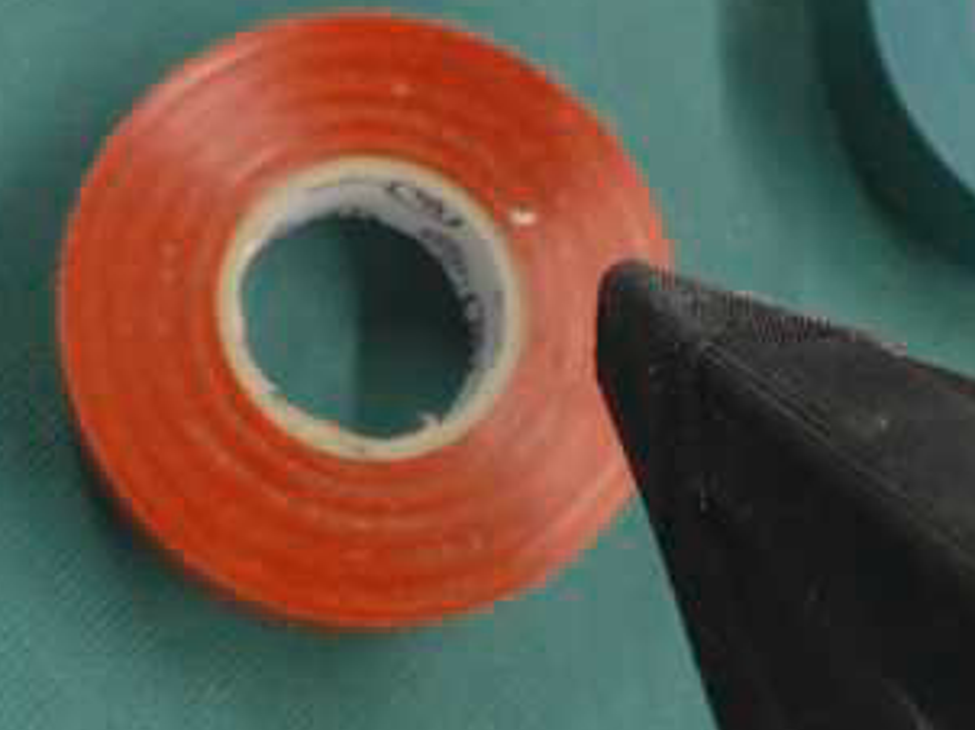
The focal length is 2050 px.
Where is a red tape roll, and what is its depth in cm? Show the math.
Pixel: (405, 124)
Edges: (305, 620), (404, 21)
Span in pixels = √((404 - 305)² + (620 - 21)²) = 607 px
Physical span ≈ 7.2 cm
Distance from the camera = focal length · physical span / span in pixels = 2050 · 7.2 / 607 = 24.3 cm
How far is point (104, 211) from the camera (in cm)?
23.7
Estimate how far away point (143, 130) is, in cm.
24.0
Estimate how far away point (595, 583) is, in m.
0.251
